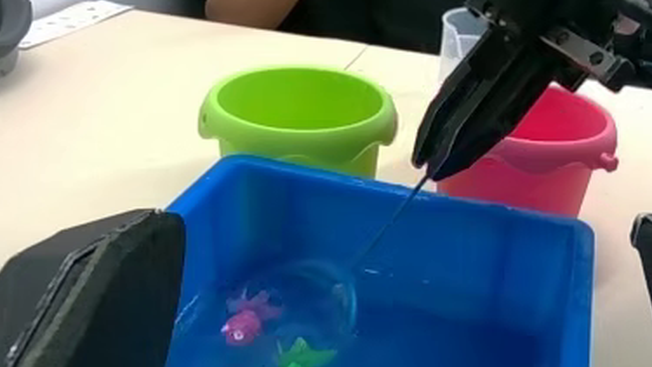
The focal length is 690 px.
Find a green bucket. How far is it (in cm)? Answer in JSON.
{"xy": [298, 115], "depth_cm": 47.4}
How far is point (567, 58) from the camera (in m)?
0.277
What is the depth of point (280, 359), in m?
0.313
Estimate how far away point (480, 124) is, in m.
0.309
